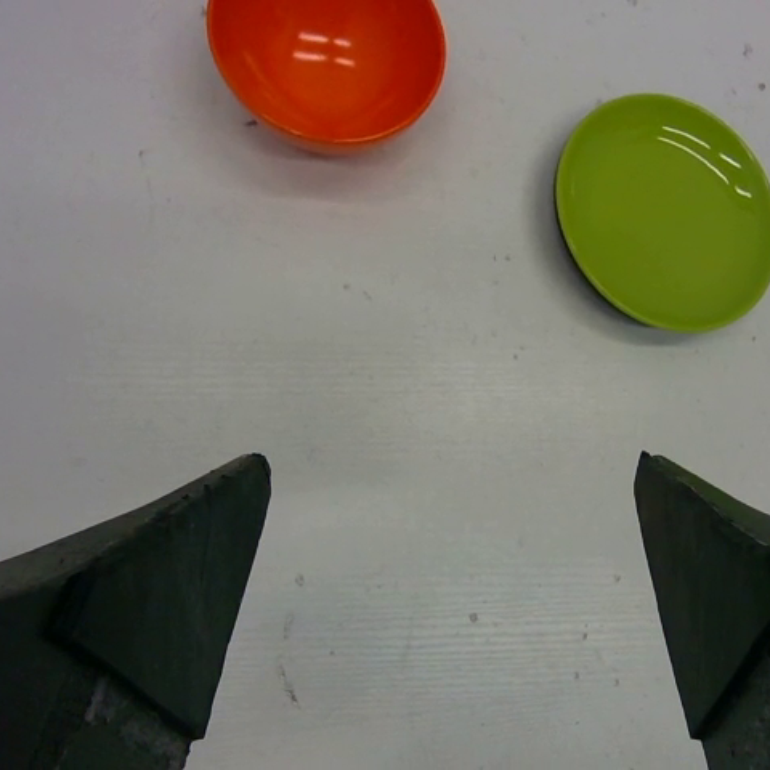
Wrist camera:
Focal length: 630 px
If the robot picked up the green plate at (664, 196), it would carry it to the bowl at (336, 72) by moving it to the left in the frame.
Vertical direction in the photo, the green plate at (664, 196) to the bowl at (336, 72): up.
